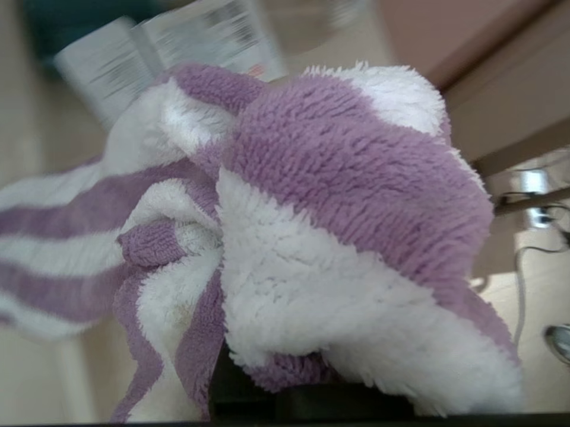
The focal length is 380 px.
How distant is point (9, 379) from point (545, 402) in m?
1.50

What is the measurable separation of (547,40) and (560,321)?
3.767 ft

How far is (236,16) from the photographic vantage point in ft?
1.25

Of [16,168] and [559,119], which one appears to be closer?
[16,168]

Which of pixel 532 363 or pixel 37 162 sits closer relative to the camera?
pixel 37 162

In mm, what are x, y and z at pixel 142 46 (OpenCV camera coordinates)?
(-129, -152, 347)

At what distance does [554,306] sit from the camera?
1.32 meters

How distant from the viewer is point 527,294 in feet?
4.30

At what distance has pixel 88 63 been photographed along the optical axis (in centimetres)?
33.4

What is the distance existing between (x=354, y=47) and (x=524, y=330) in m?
1.26

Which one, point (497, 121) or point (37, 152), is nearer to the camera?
point (37, 152)

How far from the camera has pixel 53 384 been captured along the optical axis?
11.12 inches

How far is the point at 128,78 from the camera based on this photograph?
1.155 ft

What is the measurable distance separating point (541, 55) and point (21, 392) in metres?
0.78

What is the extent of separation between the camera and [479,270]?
1.29 metres

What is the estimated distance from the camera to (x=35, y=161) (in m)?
0.33

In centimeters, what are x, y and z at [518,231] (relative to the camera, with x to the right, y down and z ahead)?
(83.8, 6.5, 135.1)

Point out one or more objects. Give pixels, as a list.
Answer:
- towel (325, 196)
